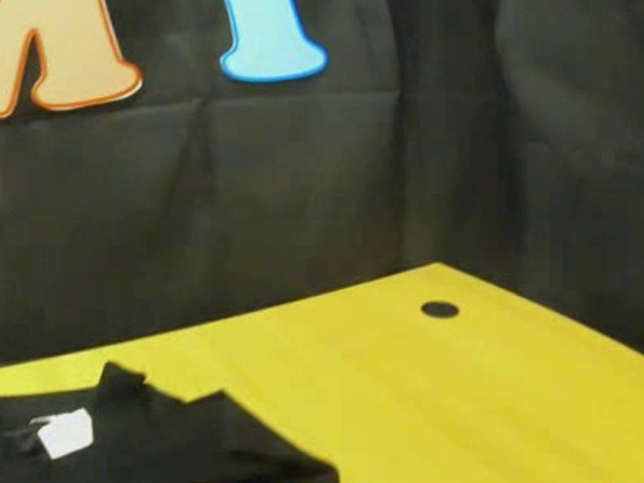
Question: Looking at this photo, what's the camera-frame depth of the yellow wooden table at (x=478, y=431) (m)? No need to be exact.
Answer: 0.40m.

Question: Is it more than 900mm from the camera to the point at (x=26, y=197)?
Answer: No.

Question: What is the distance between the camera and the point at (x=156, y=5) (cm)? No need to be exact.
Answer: 62cm.

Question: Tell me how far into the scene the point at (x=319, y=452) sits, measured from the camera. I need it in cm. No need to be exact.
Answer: 37cm.

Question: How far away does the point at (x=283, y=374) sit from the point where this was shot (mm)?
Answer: 492mm.

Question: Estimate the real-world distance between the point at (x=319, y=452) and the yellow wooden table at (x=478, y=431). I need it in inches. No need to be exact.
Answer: 6in.

